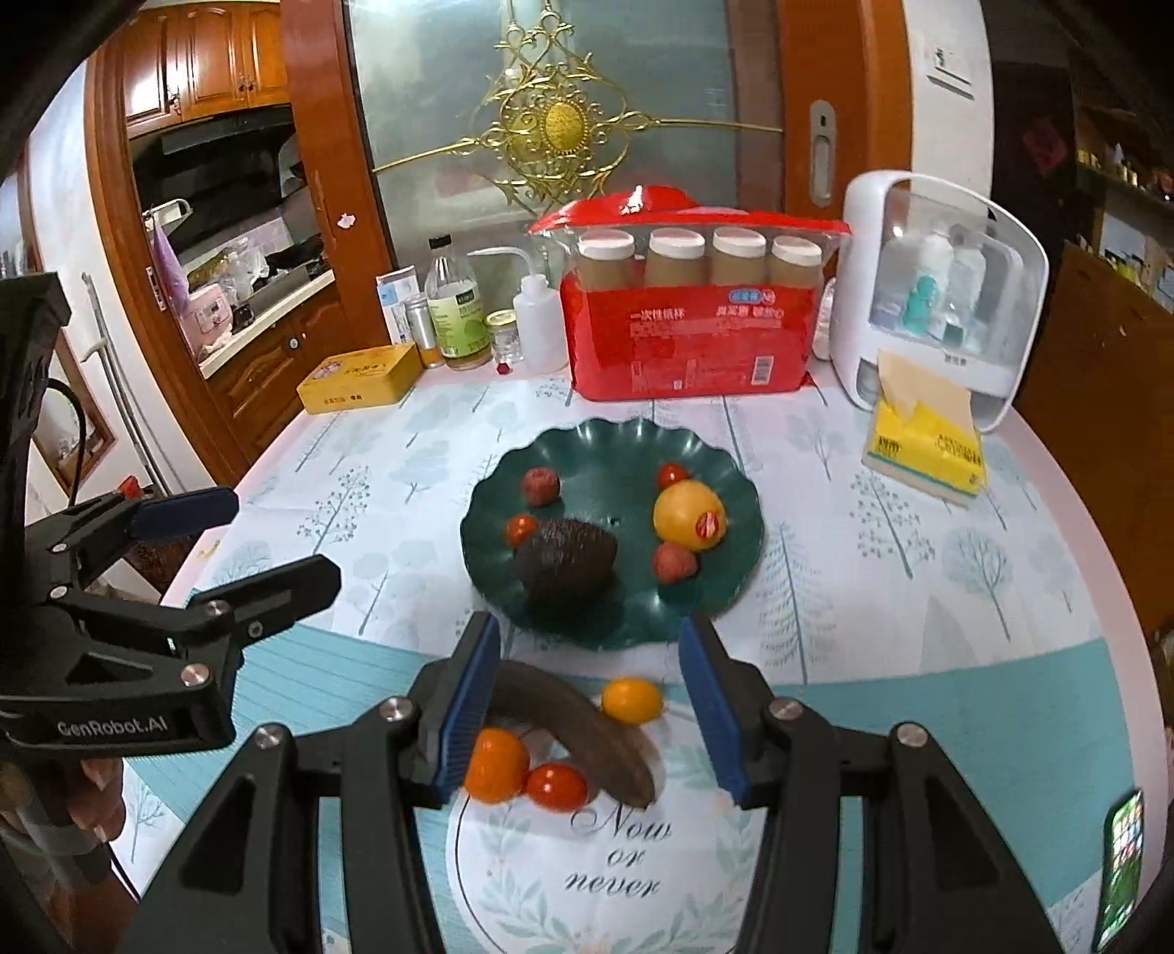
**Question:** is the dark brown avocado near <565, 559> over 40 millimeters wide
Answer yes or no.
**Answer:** yes

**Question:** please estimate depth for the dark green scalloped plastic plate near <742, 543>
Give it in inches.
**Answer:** 12.9 inches

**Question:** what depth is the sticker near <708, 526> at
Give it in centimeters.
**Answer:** 31.6 centimeters

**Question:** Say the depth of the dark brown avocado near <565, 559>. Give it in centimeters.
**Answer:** 28.9 centimeters

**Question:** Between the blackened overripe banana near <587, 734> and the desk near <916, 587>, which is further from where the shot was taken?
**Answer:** the desk

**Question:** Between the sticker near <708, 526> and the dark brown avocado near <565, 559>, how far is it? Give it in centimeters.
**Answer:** 10.7 centimeters

